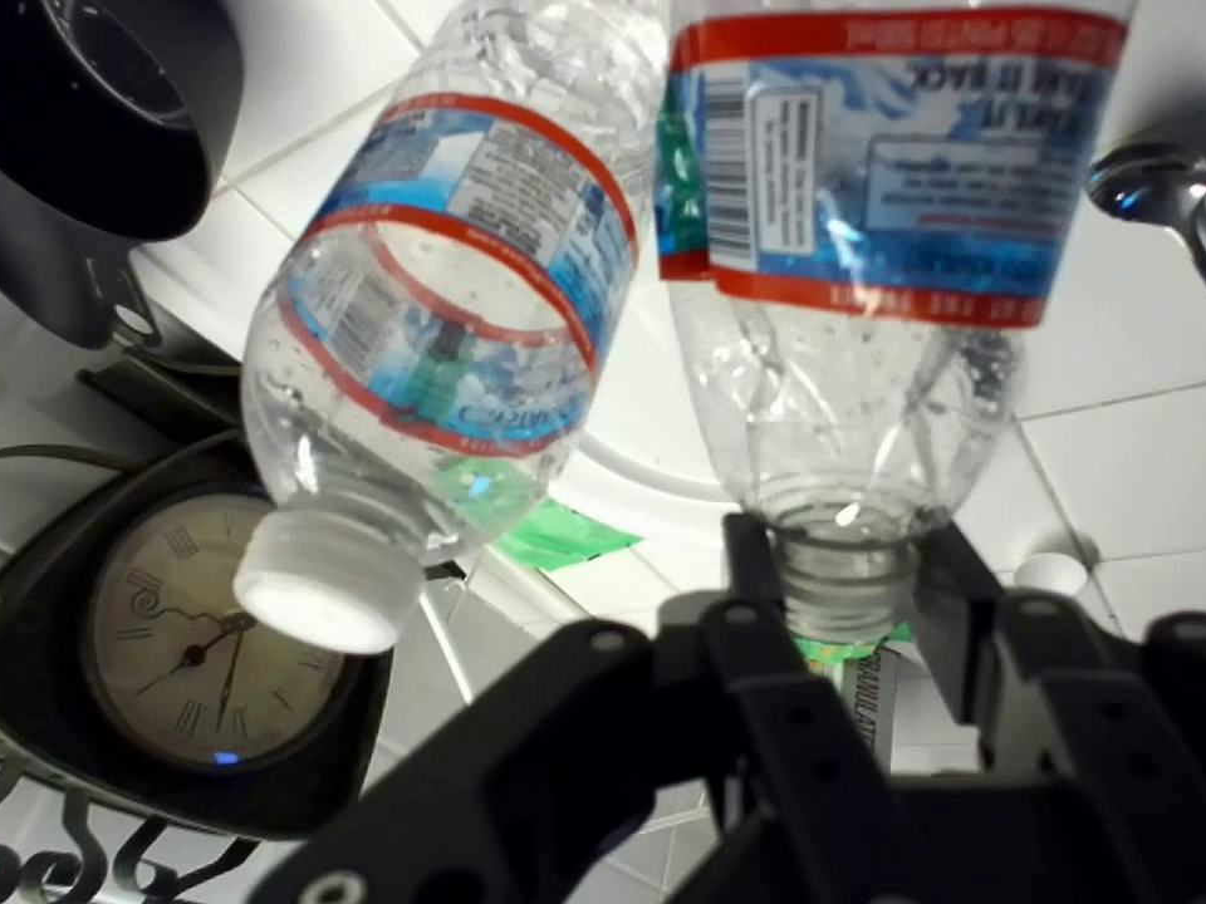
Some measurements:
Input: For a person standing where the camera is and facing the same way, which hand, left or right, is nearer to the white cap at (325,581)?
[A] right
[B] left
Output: B
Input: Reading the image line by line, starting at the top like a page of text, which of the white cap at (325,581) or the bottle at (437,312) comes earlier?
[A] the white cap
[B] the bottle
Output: B
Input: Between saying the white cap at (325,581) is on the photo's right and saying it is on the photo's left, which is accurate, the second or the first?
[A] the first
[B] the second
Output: B
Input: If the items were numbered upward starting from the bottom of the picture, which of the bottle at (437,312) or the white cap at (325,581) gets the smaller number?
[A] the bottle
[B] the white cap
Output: B
